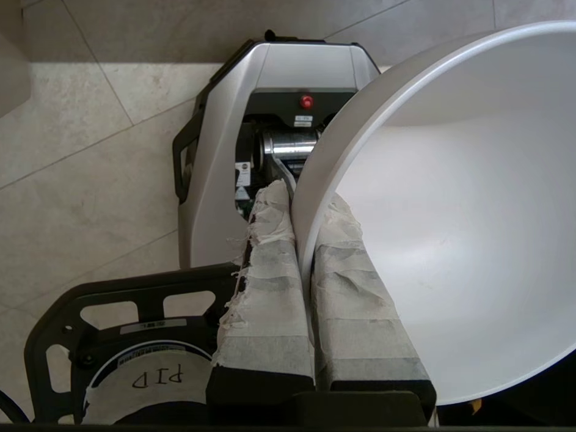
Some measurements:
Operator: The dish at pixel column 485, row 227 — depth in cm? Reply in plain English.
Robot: It's 15.3 cm away.
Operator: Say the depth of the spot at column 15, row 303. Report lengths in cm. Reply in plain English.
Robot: The camera is 113.4 cm from the spot at column 15, row 303.
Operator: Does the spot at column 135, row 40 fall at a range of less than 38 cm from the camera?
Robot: Nope
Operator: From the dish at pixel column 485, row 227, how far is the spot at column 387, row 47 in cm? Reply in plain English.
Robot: That's roughly 111.4 cm.
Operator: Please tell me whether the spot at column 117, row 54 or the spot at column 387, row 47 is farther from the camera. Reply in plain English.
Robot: The farther one is the spot at column 387, row 47.
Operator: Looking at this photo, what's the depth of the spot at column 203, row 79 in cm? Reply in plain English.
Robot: Depth: 102.8 cm.
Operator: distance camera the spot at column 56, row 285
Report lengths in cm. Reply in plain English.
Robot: Looks like 114.3 cm.
